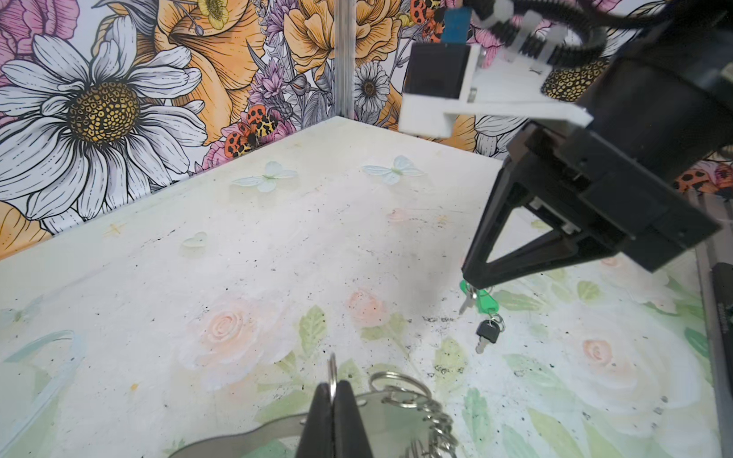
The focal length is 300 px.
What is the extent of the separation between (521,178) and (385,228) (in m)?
0.285

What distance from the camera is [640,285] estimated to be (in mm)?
384

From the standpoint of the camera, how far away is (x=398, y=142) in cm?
69.8

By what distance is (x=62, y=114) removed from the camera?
0.392m

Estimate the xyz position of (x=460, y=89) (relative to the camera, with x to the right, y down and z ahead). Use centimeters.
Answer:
(4.7, -6.6, 16.0)

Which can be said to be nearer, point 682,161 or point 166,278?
point 682,161

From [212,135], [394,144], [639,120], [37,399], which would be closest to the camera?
[639,120]

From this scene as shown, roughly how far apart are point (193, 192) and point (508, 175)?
1.663ft

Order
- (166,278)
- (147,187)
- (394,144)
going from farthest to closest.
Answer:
(394,144) > (147,187) > (166,278)

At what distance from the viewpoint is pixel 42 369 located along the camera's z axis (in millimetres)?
256

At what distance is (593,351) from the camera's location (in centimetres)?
31.3

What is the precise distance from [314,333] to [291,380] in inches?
1.95

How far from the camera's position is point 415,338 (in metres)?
0.310

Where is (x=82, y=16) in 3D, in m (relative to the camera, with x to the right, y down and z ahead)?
(-0.393, -0.276, 0.377)

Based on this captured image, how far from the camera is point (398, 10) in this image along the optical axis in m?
0.706

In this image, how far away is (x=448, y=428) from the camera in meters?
0.245

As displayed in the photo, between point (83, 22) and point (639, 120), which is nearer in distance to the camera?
point (639, 120)

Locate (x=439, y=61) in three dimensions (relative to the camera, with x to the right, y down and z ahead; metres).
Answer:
(0.036, -0.080, 0.160)

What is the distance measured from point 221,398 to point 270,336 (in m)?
0.067

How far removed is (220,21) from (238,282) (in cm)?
47.2

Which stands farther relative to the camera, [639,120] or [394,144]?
[394,144]

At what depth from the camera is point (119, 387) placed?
250mm

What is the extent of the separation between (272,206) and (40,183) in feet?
1.106
